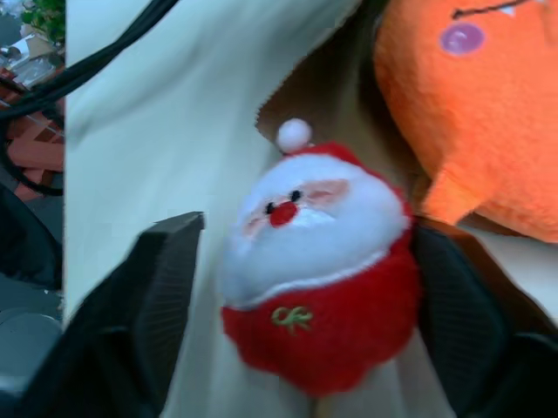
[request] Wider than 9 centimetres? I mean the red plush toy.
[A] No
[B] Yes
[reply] A
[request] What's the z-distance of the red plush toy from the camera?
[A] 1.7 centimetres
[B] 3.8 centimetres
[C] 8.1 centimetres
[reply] C
